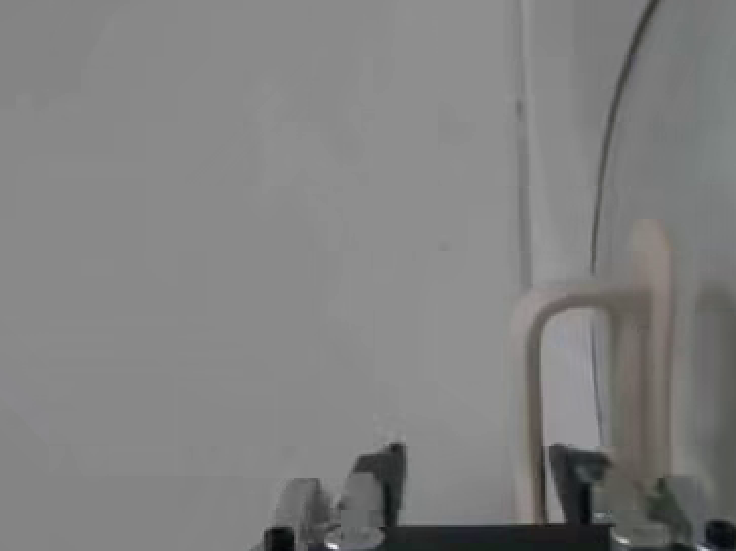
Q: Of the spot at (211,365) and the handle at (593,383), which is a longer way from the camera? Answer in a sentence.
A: The spot at (211,365) is the more distant one.
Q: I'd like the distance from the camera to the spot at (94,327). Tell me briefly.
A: About 57.2 cm.
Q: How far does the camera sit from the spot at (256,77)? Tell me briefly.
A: Maybe 54.2 cm.
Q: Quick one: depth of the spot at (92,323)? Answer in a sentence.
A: I'd estimate 57.1 cm.
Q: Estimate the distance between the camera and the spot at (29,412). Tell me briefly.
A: 58.3 cm or so.
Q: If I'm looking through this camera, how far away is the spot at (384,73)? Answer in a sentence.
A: The depth is 53.8 cm.
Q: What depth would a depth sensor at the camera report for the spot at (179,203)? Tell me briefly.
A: Roughly 55.7 cm.
